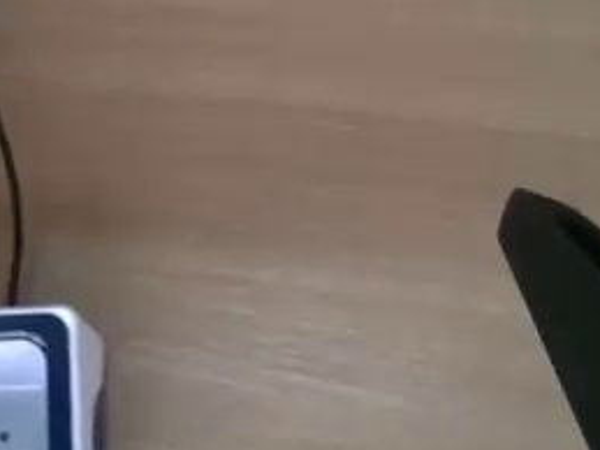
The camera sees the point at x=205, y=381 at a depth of 37.9 centimetres.
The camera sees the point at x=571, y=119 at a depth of 46.8 centimetres.
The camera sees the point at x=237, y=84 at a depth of 45.5 centimetres.
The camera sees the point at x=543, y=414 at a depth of 39.6 centimetres.
